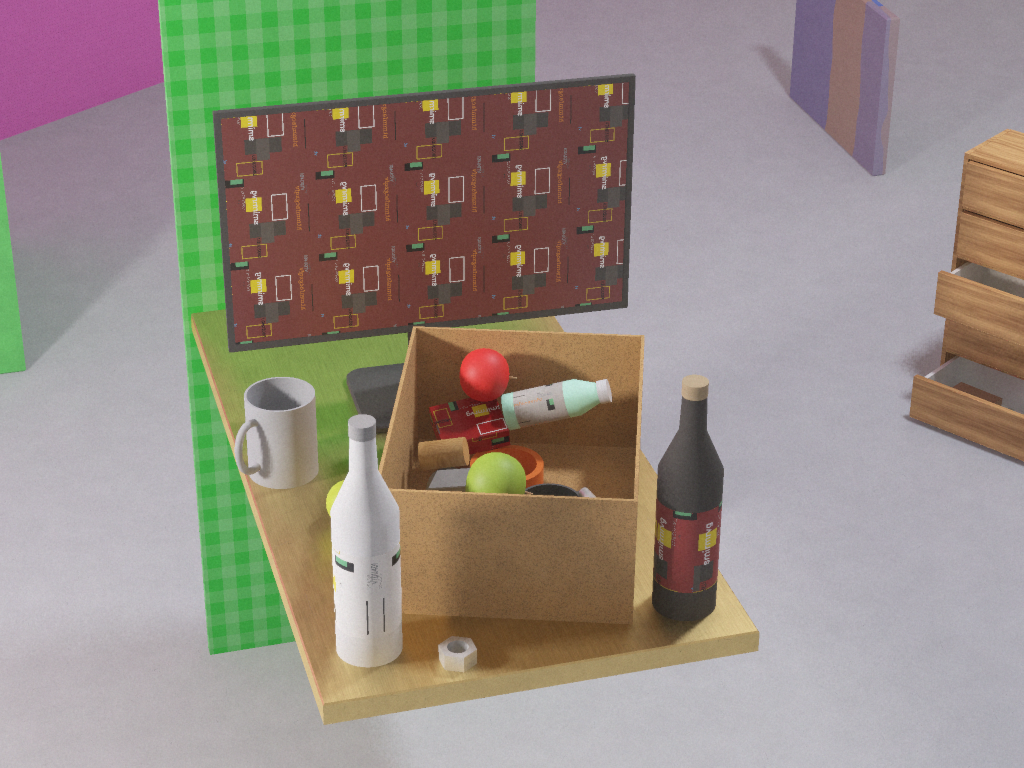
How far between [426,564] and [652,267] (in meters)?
2.321

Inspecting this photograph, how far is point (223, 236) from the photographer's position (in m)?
2.829

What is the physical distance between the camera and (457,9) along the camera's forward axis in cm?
312.4

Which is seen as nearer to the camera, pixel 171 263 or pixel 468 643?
pixel 468 643

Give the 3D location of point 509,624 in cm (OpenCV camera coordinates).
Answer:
(-0.3, 28.1, 255.7)

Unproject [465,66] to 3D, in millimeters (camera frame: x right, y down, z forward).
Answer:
(-67, -459, 3169)

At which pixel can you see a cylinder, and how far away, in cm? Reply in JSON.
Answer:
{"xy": [443, 453], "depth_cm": 272.9}

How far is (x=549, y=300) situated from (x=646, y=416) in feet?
4.096

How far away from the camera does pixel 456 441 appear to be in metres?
2.732

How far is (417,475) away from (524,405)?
176mm

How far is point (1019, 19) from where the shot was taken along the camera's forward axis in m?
6.158

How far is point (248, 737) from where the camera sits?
3.355 metres

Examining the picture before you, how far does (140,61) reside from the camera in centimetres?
562.9

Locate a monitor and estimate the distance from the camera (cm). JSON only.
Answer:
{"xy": [423, 214], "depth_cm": 288.5}

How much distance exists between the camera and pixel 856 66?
5.209m

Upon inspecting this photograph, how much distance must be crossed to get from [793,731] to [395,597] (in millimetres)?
1116

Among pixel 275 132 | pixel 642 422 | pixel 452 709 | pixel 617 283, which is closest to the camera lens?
pixel 275 132

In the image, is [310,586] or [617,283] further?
[617,283]

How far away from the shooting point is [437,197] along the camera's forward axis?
2.878 meters
